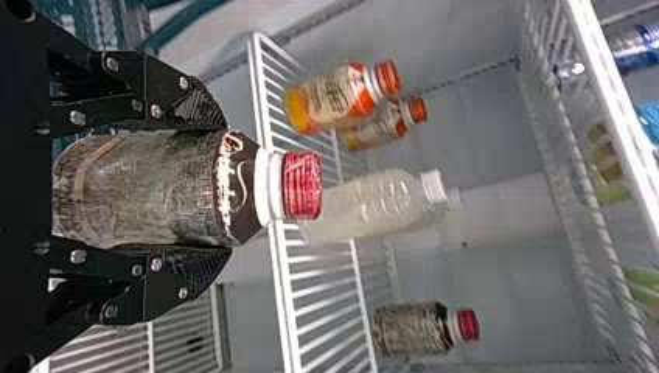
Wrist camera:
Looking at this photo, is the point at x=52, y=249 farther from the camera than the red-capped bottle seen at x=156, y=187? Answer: no
